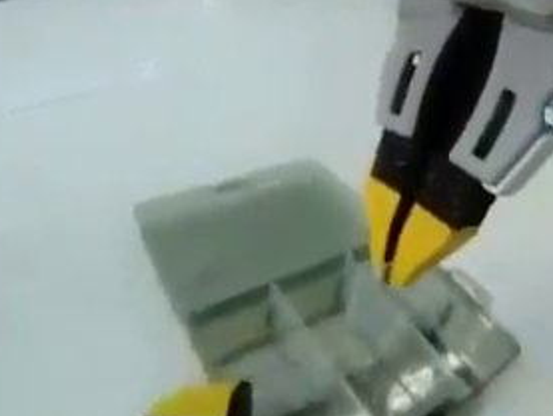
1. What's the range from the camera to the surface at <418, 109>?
roughly 6.1 inches
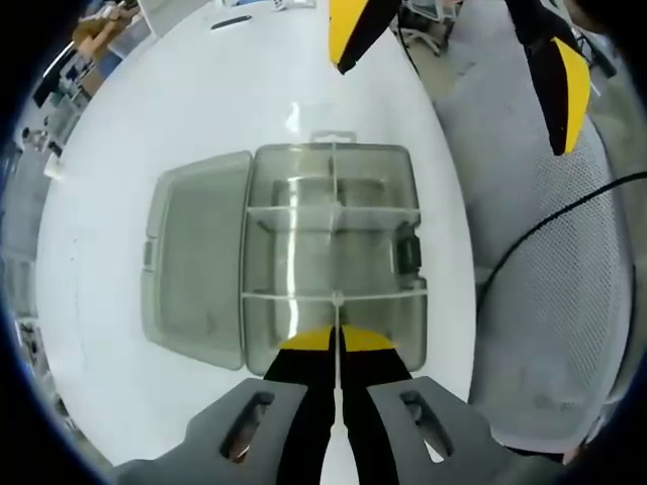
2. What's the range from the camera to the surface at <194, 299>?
roughly 5.6 inches
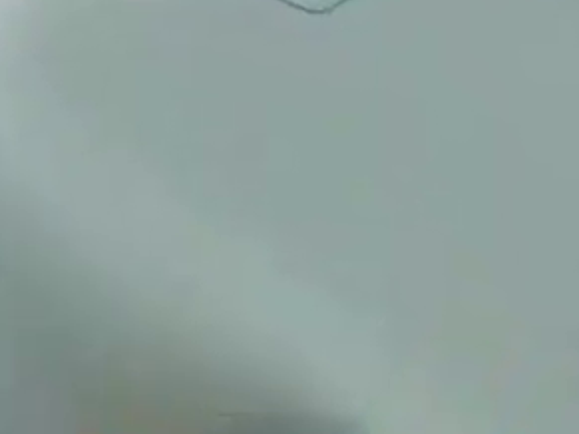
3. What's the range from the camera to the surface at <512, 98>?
roughly 7.2 inches
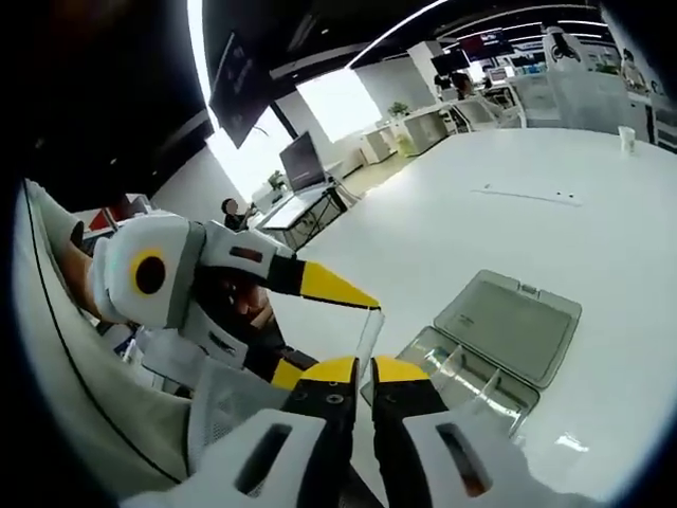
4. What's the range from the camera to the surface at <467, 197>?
roughly 19.6 inches
